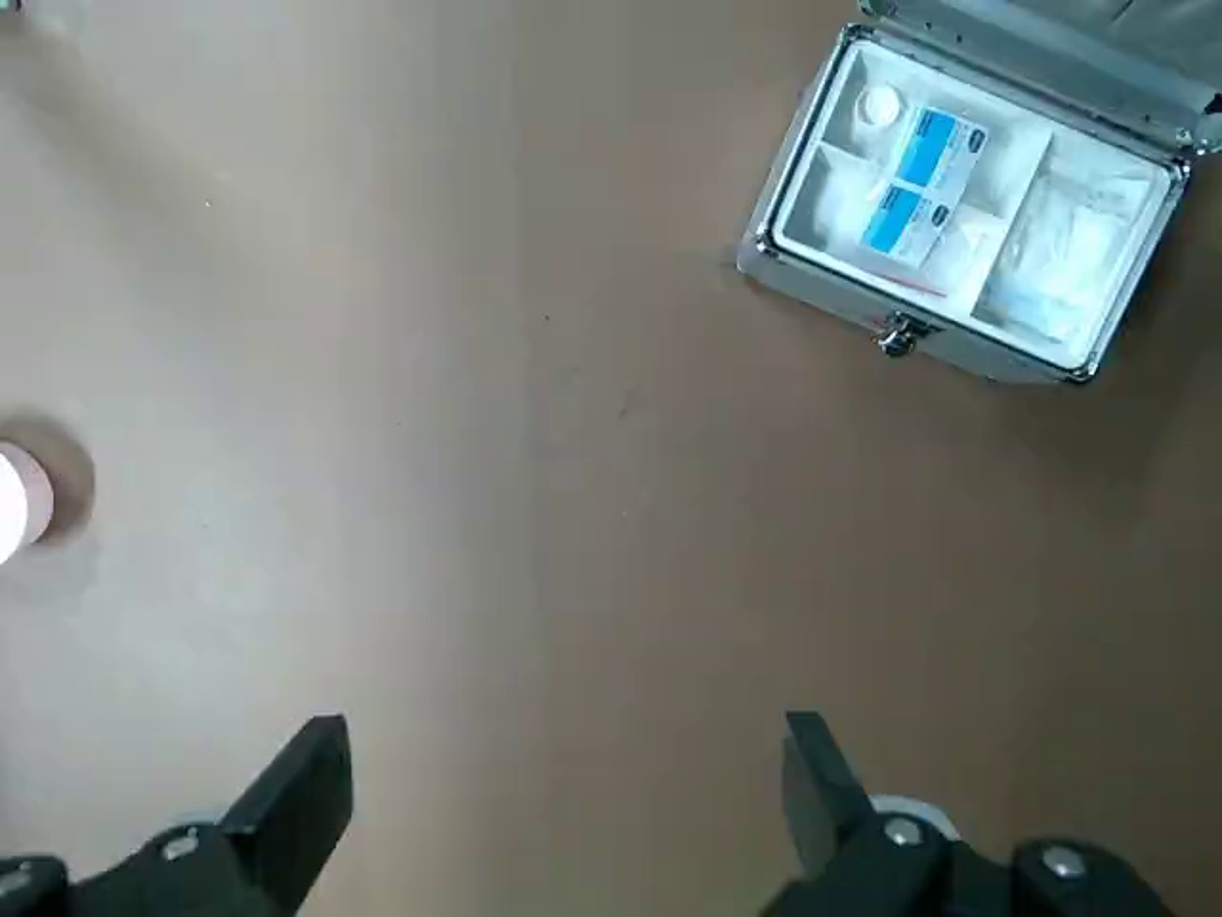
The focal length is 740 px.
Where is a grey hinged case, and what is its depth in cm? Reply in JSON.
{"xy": [978, 180], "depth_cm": 49.9}
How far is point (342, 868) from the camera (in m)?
0.674
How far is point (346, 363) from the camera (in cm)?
62.7
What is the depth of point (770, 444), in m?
0.623
